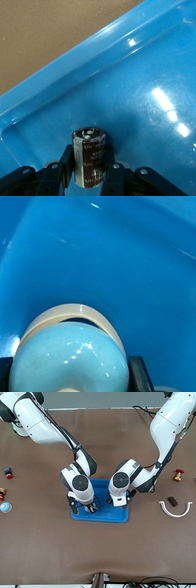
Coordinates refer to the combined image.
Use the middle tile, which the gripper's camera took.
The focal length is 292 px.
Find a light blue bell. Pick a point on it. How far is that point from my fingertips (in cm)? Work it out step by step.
Where the fingertips would meet: at (70, 368), depth ~ 16.4 cm
Light blue bell: at (68, 371), depth ~ 12.4 cm
Ahead = object depth - fingertip depth = 12.4 - 16.4 = -4.0 cm
Right of the fingertips ~ 0.2 cm
Down from the fingertips ~ -1.4 cm
Distance = sqrt(ahead**2 + right**2 + down**2) = sqrt((-4.0)**2 + 0.2**2 + (-1.4)**2) = 4.2 cm
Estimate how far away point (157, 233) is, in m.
0.153
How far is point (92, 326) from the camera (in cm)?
14.1
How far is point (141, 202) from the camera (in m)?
0.128
